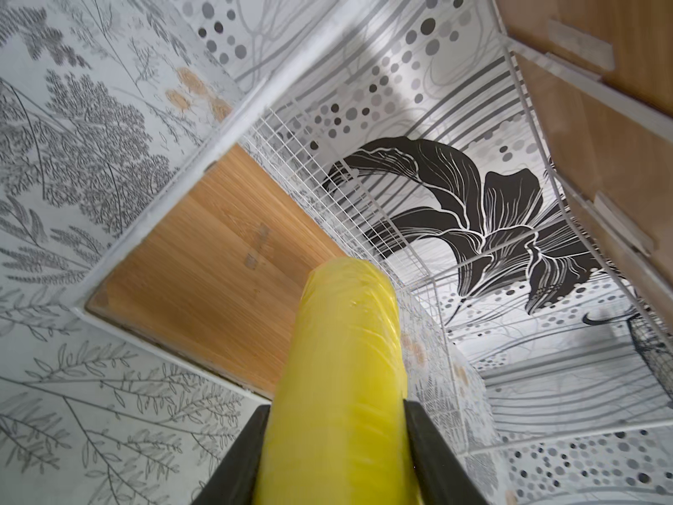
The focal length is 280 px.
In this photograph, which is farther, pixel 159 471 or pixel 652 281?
pixel 652 281

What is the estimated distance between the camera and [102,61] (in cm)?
20.3

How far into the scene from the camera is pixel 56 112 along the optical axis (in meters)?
0.165

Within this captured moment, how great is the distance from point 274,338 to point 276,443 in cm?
14.4

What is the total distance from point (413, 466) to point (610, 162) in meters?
0.204

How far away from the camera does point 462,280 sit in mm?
559

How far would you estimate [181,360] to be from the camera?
0.165 m

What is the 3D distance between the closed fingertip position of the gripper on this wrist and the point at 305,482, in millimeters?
30

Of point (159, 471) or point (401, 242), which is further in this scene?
point (401, 242)

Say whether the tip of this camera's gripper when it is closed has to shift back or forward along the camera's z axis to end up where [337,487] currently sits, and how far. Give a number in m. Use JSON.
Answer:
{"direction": "back", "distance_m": 0.031}

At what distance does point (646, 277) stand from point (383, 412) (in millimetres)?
231

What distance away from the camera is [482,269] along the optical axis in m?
0.539

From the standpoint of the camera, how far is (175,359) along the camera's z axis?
16.3 cm

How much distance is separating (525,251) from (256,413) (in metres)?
0.554

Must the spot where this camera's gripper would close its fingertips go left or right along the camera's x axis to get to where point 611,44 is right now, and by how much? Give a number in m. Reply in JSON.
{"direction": "right", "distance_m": 0.116}

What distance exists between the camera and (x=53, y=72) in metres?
0.173

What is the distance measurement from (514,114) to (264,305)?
389 mm

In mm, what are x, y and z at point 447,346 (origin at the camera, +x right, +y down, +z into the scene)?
(223, 177, 574)

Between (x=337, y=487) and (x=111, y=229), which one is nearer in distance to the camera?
(x=337, y=487)

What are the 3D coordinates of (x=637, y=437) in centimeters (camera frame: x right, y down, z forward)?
(57.2, 32.9, 54.3)

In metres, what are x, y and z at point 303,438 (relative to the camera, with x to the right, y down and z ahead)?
(-0.009, 0.045, 0.074)

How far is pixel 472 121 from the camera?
0.387 m

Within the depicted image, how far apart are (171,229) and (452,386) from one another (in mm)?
535

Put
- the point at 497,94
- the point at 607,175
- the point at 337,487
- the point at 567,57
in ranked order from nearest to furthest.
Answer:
1. the point at 337,487
2. the point at 567,57
3. the point at 607,175
4. the point at 497,94

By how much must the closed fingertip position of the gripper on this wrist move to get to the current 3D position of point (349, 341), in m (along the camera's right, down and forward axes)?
(0.005, -0.023, 0.001)

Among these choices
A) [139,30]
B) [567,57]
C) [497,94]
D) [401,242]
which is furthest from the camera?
[401,242]

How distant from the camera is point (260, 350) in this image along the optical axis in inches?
7.94
